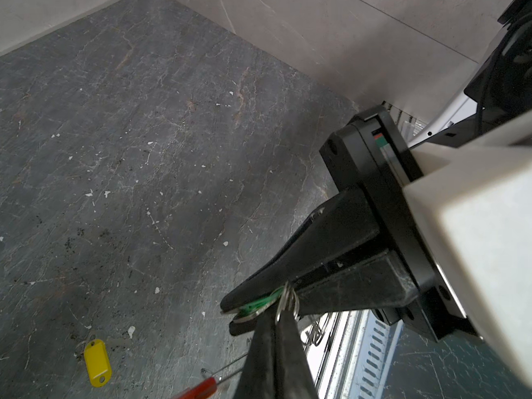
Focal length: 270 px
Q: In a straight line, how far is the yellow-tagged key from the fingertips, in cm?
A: 35.5 centimetres
